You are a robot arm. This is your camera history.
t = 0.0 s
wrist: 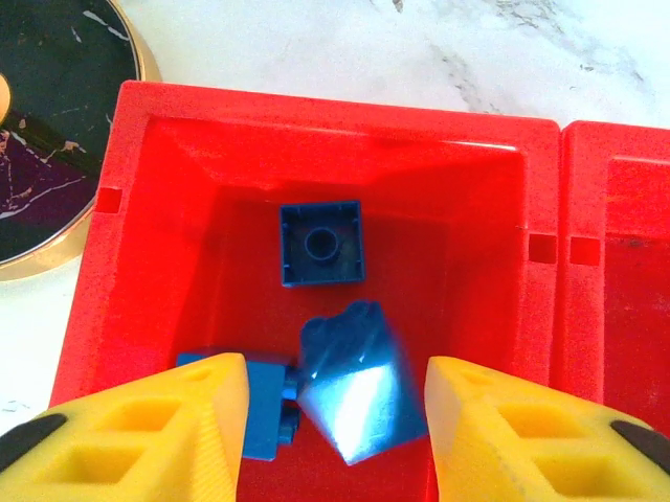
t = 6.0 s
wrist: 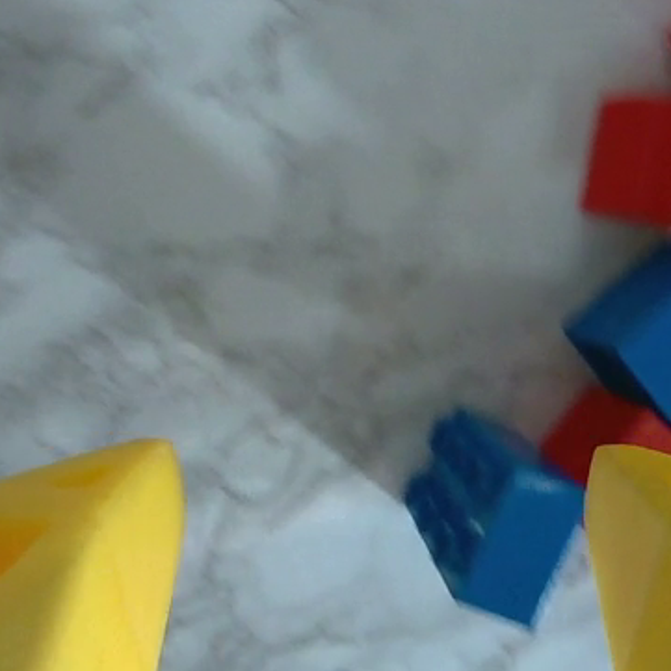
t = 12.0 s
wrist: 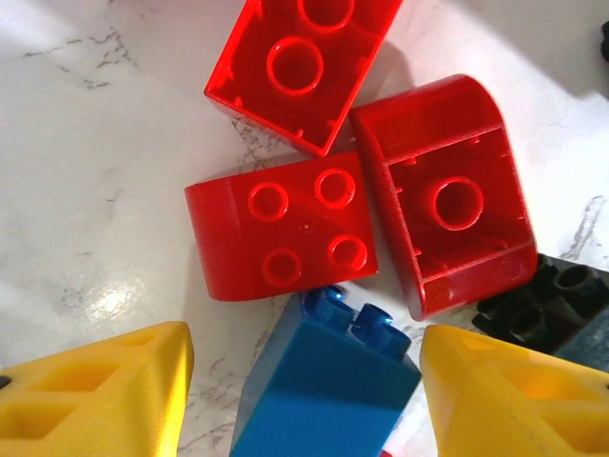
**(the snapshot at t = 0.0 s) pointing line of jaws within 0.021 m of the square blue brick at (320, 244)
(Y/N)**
Y.

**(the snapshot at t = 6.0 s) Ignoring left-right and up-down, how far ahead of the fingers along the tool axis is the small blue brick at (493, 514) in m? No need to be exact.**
0.04 m.

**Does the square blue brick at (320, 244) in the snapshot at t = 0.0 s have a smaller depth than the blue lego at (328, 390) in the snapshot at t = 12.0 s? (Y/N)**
N.

